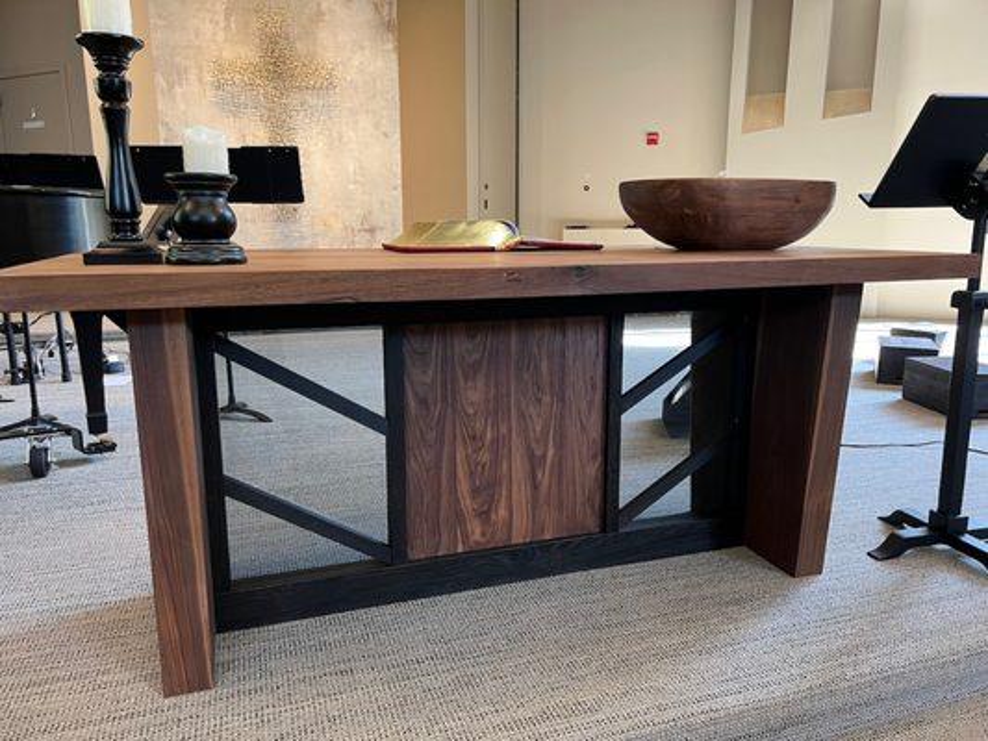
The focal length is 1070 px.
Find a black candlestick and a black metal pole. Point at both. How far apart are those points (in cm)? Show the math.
Black candlestick: at (119, 152), depth ≈ 194.8 cm
Black metal pole: at (961, 406), depth ≈ 247.2 cm
Gap in the image plane ≈ 183.2 cm
Depth gap = 247.2 − 194.8 = 52.4 cm
Total distance = √(gap in the image plane² + depth gap²) = √(183.2² + 52.4²) = 190.5 cm
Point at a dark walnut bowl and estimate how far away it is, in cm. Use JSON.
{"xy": [727, 212], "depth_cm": 218.7}
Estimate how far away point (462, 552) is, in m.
2.32
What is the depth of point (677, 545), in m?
2.49
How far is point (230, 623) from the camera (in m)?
2.15
